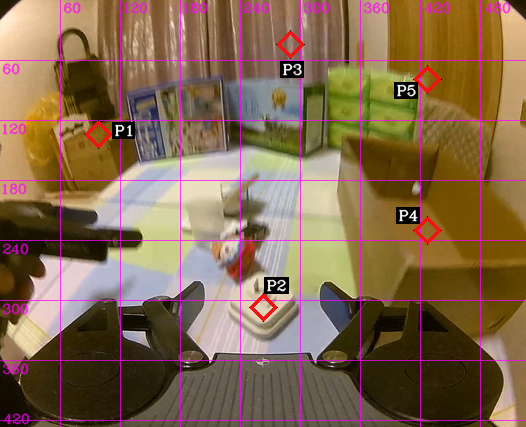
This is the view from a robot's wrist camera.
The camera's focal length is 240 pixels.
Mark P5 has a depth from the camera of 547 millimeters.
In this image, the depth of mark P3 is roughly 1186 millimeters.
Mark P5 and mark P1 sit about 1464 millimeters from each other.
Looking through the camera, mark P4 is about 373 millimeters away.
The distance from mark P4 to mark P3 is 1388 millimeters.
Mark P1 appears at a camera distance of 1013 millimeters.
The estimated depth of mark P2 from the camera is 245 millimeters.
